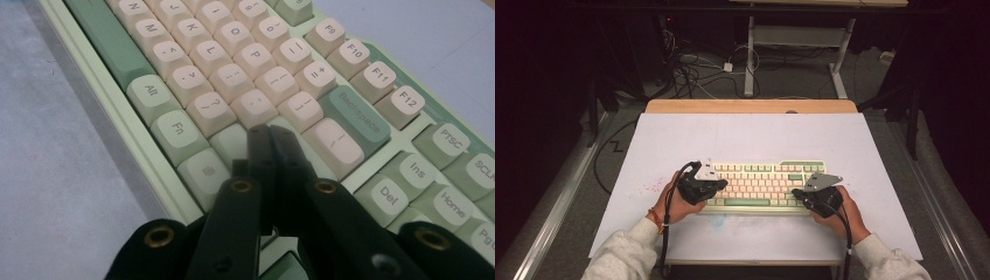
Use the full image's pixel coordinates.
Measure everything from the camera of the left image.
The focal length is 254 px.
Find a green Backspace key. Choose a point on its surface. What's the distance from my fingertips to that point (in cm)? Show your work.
Where the fingertips would meet: pixel (266, 159), depth ≈ 11.2 cm
Green Backspace key: pixel (354, 119), depth ≈ 12.1 cm
Forward = object depth − fingertip depth = 12.1 − 11.2 = 0.9 cm
Right of the fingertips ≈ 4.2 cm
Down from the fingertips ≈ -1.8 cm
Straight-line distance = √(forward² + right² + down²) = √(0.9² + 4.2² + (-1.8)²) = 4.7 cm
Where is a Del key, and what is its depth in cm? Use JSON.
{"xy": [388, 195], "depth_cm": 10.8}
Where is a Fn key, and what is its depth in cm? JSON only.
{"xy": [177, 128], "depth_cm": 10.9}
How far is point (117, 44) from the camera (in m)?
0.125
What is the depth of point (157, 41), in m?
0.129
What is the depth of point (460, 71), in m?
0.210
